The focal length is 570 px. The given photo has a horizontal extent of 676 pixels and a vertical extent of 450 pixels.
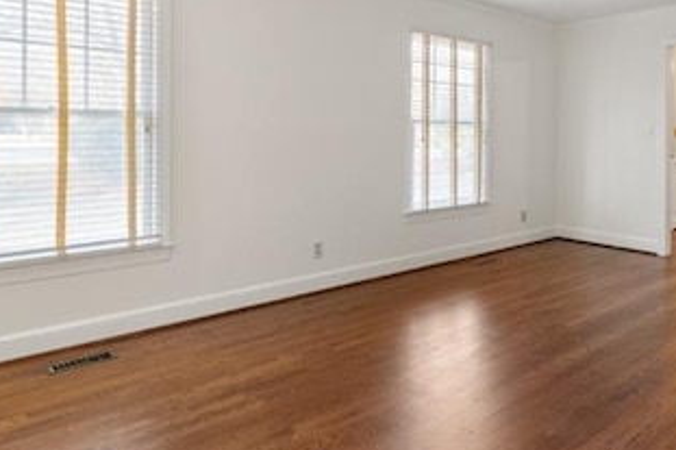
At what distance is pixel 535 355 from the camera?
317cm

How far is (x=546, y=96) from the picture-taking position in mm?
6162

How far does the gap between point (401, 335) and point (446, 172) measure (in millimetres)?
2266

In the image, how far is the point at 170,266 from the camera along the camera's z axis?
13.4 feet

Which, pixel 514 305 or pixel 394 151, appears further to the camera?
pixel 394 151

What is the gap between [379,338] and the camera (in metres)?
3.64

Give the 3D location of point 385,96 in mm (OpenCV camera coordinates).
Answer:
(436, -1122, 4865)

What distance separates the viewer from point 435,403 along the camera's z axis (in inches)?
108

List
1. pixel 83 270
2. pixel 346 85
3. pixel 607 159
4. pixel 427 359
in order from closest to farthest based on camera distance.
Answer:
pixel 427 359 < pixel 83 270 < pixel 346 85 < pixel 607 159

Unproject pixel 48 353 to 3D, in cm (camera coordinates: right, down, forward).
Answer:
(-154, 67, 377)

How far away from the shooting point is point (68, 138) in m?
3.63

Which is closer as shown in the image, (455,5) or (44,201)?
(44,201)

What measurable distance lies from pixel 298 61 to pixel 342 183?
1031mm

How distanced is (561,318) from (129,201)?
2.88m

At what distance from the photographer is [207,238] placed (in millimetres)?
4193

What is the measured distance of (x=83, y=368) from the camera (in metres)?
3.52

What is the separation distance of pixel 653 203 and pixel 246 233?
4030 mm

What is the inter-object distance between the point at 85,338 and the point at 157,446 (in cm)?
148

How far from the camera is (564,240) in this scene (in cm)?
638

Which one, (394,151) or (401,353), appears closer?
(401,353)

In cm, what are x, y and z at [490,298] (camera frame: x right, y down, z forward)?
(118, 56, 430)

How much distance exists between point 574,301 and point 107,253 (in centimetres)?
315

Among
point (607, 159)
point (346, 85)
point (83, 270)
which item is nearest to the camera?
point (83, 270)
